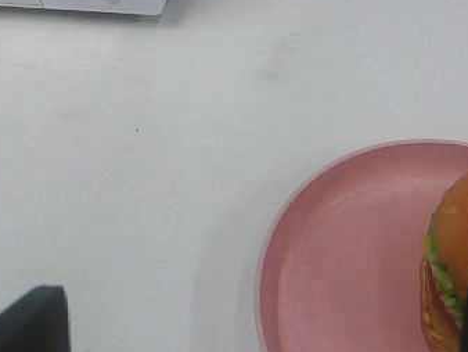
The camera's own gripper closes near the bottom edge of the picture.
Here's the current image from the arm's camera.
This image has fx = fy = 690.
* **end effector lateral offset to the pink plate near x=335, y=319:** 4.1 centimeters right.
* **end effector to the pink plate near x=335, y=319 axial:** 21.1 centimeters.
